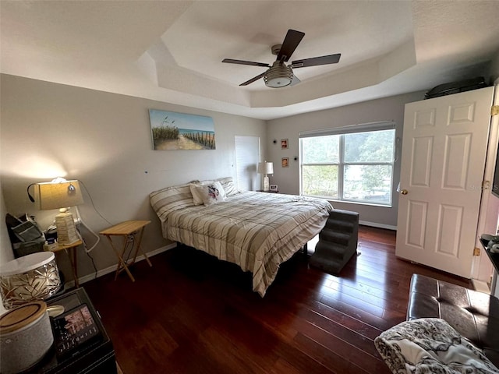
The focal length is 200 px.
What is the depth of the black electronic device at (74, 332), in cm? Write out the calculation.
Edge pixels: (55, 347), (99, 327)
True span: about 17.9 cm
Apparent span = sqrt((99 - 55)^2 + (347 - 327)^2) = 48 px
Distance from the camera = focal length * true span / apparent span = 200 * 17.9 / 48 = 74.6 cm
